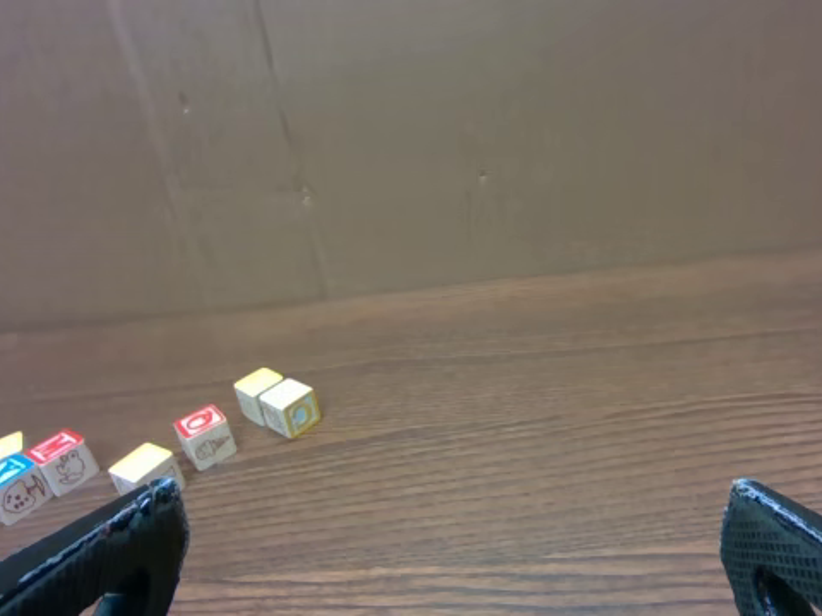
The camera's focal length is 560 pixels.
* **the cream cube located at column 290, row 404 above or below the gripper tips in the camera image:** above
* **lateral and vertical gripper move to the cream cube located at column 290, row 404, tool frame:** left: 12.0 cm and down: 16.5 cm
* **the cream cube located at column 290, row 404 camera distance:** 41.0 cm
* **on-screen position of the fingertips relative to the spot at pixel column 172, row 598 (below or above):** above
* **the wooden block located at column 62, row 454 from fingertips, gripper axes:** left: 27.5 cm, down: 18.5 cm and forward: 23.5 cm
